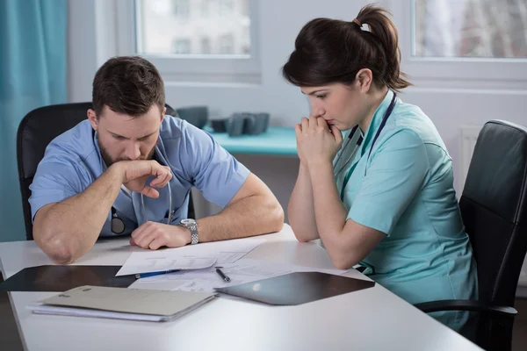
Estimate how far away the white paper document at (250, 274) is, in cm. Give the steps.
Edge pixels: (130, 287), (344, 271)
Physical size across the line of sight: about 39.0 cm
Apparent size = sqrt((344 - 130)^2 + (287 - 271)^2) = 215 px
Focal length: about 1230 px
Distance = focal length * physical size / apparent size = 1230 * 39.0 / 215 = 223.1 cm
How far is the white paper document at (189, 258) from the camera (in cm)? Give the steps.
Edge pixels: (122, 265), (252, 249)
Physical size across the line of sight: about 25.4 cm
Apparent size = sqrt((252 - 122)^2 + (265 - 249)^2) = 131 px
Distance = focal length * physical size / apparent size = 1230 * 25.4 / 131 = 238.5 cm
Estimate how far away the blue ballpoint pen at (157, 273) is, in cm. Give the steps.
Edge pixels: (135, 276), (178, 270)
Physical size across the line of sight: about 8.1 cm
Apparent size = sqrt((178 - 135)^2 + (276 - 270)^2) = 43 px
Distance = focal length * physical size / apparent size = 1230 * 8.1 / 43 = 231.7 cm
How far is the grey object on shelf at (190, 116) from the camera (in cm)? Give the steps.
Edge pixels: (176, 111), (208, 111)
Physical size across the line of sight: about 9.4 cm
Apparent size = 208 - 176 = 32 px
Distance = focal length * physical size / apparent size = 1230 * 9.4 / 32 = 361.3 cm
